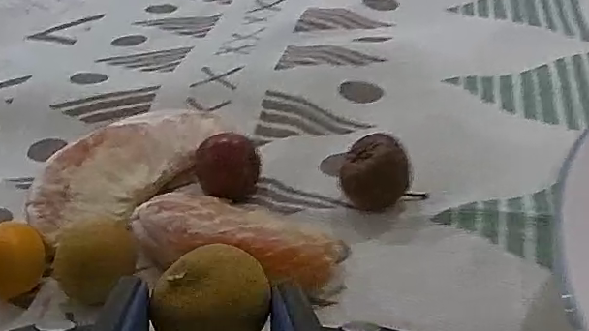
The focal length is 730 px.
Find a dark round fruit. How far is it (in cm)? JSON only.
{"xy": [375, 171], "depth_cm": 23.5}
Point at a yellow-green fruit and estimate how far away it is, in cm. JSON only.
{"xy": [95, 255], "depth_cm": 21.7}
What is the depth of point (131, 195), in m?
0.256
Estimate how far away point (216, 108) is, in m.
0.306
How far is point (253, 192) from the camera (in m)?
0.260
